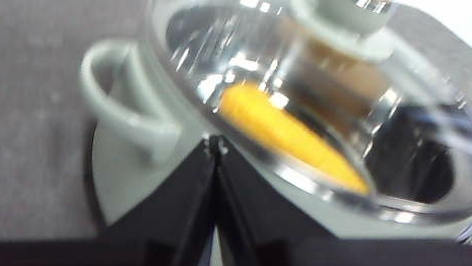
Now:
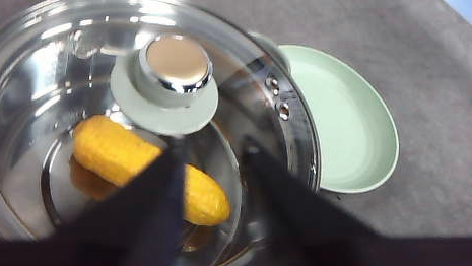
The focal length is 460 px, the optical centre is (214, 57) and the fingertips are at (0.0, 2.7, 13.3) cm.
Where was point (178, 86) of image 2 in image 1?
[363, 2]
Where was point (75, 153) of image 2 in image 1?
[223, 103]
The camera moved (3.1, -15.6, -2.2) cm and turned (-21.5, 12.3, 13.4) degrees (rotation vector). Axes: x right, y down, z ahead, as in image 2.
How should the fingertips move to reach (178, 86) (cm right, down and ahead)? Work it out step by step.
Same point in image 1: (363, 2)
Lens distortion: small
Corrected for the turn = (363, 2) rotated by (21.5, -12.3, -13.4) degrees = (232, -209)
Disparity in y = -209 - 86 = -295 px
Pixels from centre = -209 - 57 = -266 px
Depth = (focal length * move down - pixels from centre * move ahead) / disparity = (460 * (-15.6) - (-266) * (-2.2)) / (-295) = (-7176 - 585.2) / (-295) = -7761.2 / (-295) = 26.3 cm
Right of the camera = (x - centre x) * depth / focal length = (178 - 214) * 26.3 / 460 = -2.1 cm
Down from the camera = (y - centre y) * depth / focal length = (86 - 57) * 26.3 / 460 = 1.7 cm
From the fingertips = (right, down, depth) - fingertips = (-2.1, 1.7, 26.3) - (0.0, 2.7, 13.3) = (-2.1, -1.0, 13.0) cm
If I closed now, would that point be between the fingertips? no
